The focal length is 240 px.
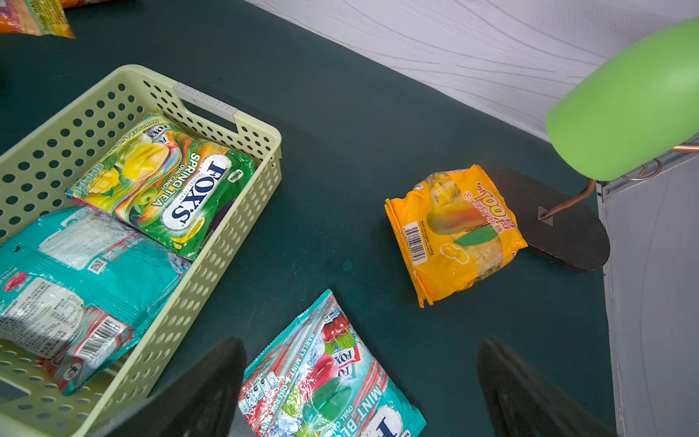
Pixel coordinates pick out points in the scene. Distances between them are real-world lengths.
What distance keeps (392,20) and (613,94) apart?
0.382 metres

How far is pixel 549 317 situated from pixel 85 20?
0.876m

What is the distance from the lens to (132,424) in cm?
5.9

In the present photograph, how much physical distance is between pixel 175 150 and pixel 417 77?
17.86 inches

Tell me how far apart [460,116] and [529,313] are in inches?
13.85

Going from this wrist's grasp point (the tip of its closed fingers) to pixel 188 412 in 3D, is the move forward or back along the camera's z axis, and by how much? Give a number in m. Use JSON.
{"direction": "back", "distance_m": 0.027}

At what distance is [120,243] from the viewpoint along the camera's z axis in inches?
10.65

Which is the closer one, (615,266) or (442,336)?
(442,336)

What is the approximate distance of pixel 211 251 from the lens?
24.1 cm

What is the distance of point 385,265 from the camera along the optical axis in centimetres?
34.2

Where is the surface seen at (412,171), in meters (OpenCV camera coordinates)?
(0.094, -0.067, 0.418)

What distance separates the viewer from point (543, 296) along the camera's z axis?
37.0cm

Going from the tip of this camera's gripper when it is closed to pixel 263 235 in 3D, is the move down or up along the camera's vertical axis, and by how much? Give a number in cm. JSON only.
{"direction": "up", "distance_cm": 2.3}

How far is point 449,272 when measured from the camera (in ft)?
0.962

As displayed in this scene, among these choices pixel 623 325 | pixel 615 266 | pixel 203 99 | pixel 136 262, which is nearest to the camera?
pixel 136 262

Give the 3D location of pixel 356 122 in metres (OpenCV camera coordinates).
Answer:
(-0.002, -0.152, 0.440)

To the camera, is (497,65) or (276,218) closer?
(276,218)

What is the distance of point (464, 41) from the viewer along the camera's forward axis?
433mm

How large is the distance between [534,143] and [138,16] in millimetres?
797

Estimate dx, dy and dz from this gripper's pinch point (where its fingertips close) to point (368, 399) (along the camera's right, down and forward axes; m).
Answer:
(0.011, 0.135, 0.168)

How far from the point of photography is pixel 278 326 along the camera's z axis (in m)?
0.290

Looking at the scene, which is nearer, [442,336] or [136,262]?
[136,262]

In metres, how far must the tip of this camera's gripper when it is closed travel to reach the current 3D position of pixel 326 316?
0.203

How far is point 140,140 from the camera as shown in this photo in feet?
0.991

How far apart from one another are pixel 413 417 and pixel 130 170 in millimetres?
421

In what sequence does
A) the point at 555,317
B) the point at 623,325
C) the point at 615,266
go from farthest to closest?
the point at 615,266
the point at 623,325
the point at 555,317

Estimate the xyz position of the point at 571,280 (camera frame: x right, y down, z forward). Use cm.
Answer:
(34.0, 10.0, 39.1)
